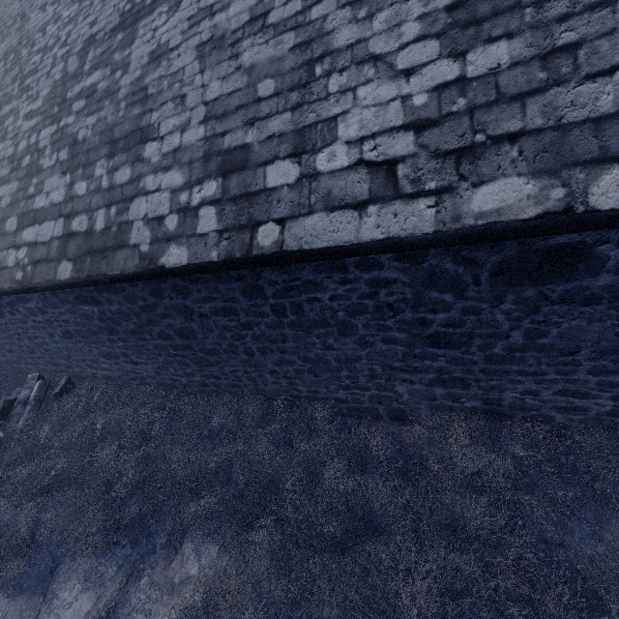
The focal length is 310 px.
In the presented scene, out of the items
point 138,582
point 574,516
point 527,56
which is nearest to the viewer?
point 527,56

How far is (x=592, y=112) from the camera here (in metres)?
2.00

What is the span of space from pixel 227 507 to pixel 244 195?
3.71 meters

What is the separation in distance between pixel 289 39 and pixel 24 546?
23.4 ft

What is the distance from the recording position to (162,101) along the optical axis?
384cm

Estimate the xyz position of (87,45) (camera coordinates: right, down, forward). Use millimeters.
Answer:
(-3586, -4258, 5000)

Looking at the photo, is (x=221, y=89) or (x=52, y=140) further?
(x=52, y=140)

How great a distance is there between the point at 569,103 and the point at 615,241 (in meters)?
0.99

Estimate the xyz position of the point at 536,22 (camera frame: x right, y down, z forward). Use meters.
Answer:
(1.62, -2.05, 2.21)

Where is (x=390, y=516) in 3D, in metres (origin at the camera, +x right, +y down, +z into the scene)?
(0.82, 2.09, 3.12)

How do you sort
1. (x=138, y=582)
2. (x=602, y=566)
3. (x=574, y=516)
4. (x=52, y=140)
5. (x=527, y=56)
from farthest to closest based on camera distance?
(x=52, y=140) > (x=138, y=582) > (x=574, y=516) > (x=602, y=566) > (x=527, y=56)

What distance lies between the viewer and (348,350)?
365 centimetres

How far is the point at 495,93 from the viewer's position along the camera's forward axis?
88.9 inches

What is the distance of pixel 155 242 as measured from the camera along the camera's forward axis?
3.53 meters

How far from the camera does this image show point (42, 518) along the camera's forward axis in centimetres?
463

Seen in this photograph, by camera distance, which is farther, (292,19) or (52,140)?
(52,140)

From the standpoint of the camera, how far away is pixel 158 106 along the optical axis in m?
3.87

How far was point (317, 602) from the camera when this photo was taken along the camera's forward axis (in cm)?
279

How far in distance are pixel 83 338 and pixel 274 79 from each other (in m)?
5.24

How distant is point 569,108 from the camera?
2057mm

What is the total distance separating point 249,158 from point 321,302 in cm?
165

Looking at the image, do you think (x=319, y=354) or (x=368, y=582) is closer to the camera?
(x=368, y=582)

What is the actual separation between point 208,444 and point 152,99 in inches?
185
